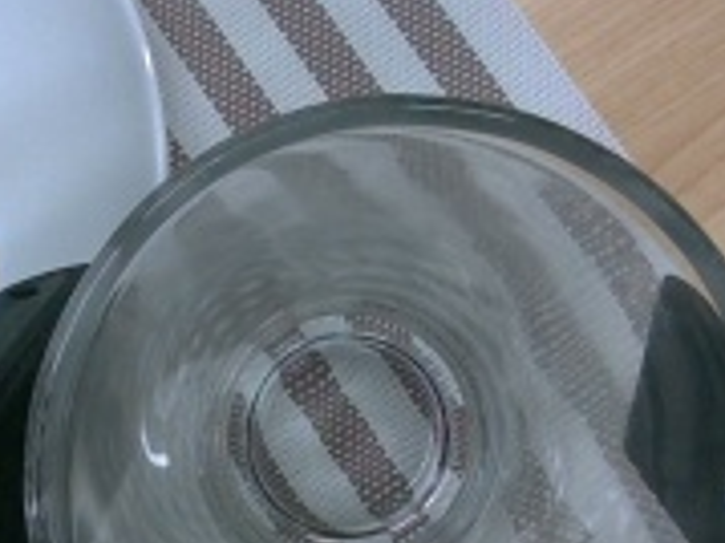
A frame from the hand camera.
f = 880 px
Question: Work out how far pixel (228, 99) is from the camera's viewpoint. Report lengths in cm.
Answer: 20 centimeters

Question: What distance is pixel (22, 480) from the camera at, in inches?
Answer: 3 inches

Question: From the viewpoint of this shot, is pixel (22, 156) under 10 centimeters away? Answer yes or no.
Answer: No

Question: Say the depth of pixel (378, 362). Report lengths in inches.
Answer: 7 inches

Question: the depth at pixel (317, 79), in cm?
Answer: 20 centimeters

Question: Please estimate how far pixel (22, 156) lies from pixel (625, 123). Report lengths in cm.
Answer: 14 centimeters

